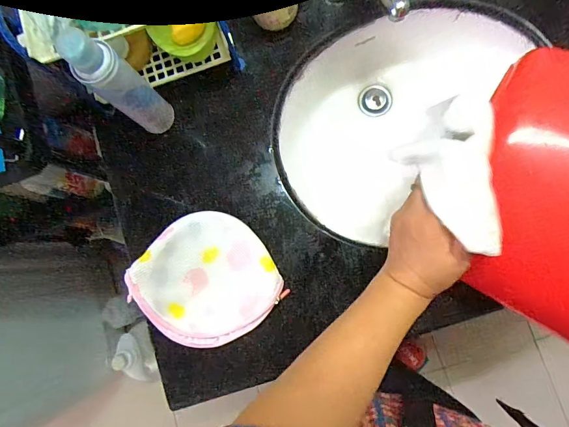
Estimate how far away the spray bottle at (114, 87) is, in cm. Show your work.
Edges: (59, 32), (168, 130)
Actual size ≈ 18.4 cm
Apparent size = √((168 - 59)² + (130 - 32)²) = 147 px
Focal length ≈ 370 px
Depth = focal length · actual size / apparent size = 370 · 18.4 / 147 = 46.3 cm
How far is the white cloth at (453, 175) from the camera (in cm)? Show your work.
Edges: (460, 95), (472, 253)
Actual size ≈ 13.8 cm
Apparent size = √((472 - 460)² + (253 - 95)²) = 158 px
Depth = focal length · actual size / apparent size = 370 · 13.8 / 158 = 32.3 cm
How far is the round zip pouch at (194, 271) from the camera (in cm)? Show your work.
Edges: (255, 233), (160, 331)
Actual size ≈ 18.5 cm
Apparent size = √((255 - 160)² + (331 - 233)²) = 136 px
Depth = focal length · actual size / apparent size = 370 · 18.5 / 136 = 50.3 cm
